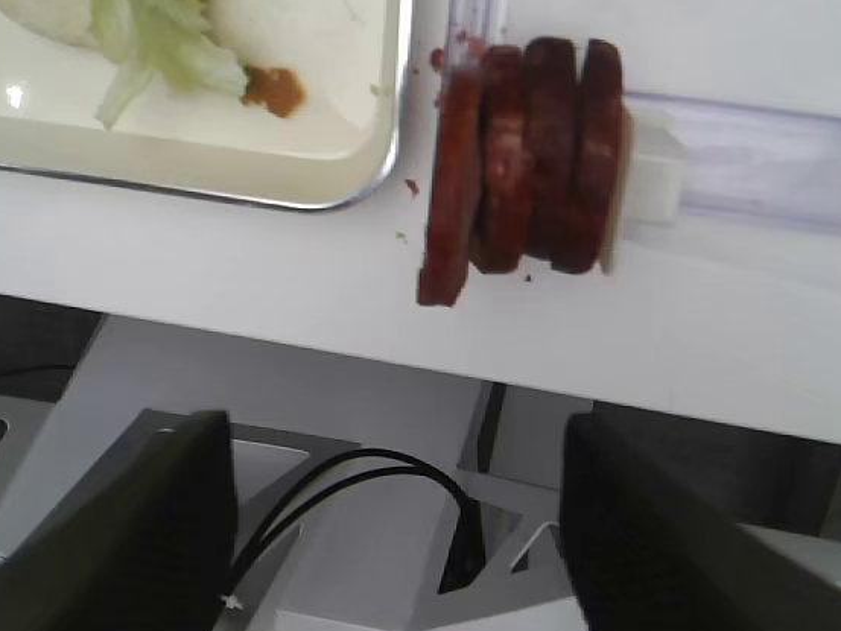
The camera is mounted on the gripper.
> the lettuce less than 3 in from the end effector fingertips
no
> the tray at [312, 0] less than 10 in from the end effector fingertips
yes
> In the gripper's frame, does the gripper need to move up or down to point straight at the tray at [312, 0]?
up
